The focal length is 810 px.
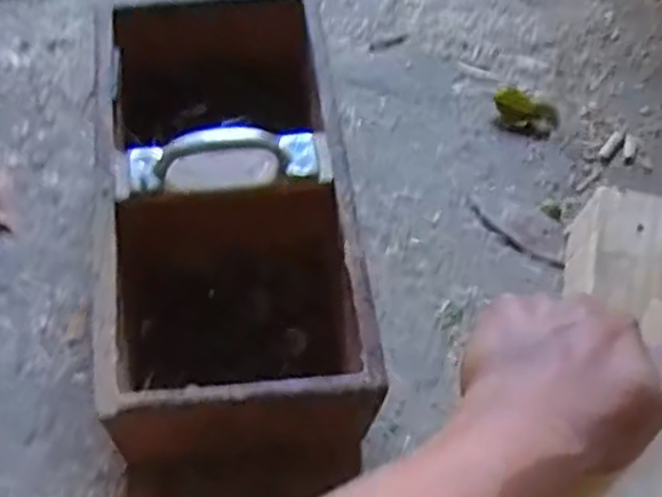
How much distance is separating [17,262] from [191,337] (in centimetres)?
17.7

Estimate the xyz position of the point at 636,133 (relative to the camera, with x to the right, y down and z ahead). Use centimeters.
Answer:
(26.8, -10.2, 76.2)

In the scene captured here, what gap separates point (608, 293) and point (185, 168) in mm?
309

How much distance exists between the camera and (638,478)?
427mm

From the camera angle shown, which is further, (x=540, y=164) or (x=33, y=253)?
(x=540, y=164)

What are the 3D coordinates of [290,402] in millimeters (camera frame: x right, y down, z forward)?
(-25, 93, 492)

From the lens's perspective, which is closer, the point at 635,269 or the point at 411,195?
the point at 635,269

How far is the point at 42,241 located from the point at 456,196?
35.5 cm

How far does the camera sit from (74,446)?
58.3 cm

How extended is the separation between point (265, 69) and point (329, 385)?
32.8cm

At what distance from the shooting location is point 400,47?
793 millimetres

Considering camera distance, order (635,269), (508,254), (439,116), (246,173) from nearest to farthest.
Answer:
(246,173) → (635,269) → (508,254) → (439,116)

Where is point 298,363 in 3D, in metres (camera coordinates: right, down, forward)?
(-0.024, 0.084, 0.599)

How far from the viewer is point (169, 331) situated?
60.4 cm

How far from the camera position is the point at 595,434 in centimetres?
39.2

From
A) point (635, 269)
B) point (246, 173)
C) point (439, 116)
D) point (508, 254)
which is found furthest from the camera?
point (439, 116)

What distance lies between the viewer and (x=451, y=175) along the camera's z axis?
2.374 feet

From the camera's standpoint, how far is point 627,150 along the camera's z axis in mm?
752

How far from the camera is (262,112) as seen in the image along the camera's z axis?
0.710 metres

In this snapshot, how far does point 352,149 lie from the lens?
2.387 feet

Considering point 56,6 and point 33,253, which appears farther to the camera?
point 56,6

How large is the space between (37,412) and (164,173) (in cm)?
21.3

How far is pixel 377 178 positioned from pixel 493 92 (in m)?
0.144
